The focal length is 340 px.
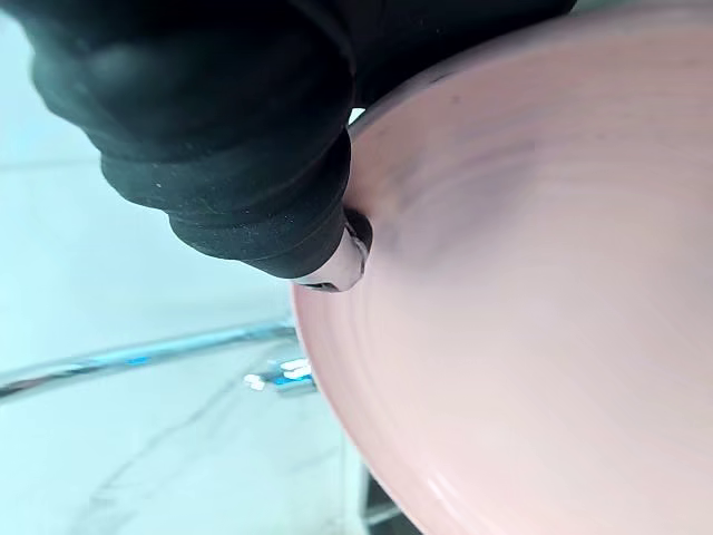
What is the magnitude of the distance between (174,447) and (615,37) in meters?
0.536

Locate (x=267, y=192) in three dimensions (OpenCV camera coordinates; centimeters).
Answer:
(-1.3, -1.5, 5.6)

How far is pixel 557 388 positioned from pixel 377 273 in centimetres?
8.6

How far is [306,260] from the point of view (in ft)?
0.275

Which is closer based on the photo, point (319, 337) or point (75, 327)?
point (319, 337)

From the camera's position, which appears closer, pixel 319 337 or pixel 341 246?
pixel 341 246

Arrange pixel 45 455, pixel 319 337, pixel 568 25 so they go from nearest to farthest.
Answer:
pixel 568 25 < pixel 319 337 < pixel 45 455

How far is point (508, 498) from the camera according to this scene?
161mm

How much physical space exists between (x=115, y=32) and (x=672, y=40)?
0.095 metres

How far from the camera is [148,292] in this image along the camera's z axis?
0.312m

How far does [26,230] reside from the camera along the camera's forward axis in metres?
0.255

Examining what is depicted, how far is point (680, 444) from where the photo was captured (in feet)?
0.378

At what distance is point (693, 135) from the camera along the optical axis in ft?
0.262

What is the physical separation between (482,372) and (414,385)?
0.113 feet

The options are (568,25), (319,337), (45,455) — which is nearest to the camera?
(568,25)

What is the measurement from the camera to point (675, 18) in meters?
0.061

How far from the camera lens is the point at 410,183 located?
0.113 metres

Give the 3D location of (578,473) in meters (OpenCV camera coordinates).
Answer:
(0.096, 0.080, 0.139)

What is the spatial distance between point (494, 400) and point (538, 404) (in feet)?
0.060

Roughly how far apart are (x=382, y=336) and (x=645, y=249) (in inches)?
3.96

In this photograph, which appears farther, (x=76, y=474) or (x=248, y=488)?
(x=248, y=488)

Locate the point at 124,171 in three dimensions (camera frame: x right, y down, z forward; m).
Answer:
(-0.032, -0.016, 0.049)

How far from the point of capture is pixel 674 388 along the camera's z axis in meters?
0.111
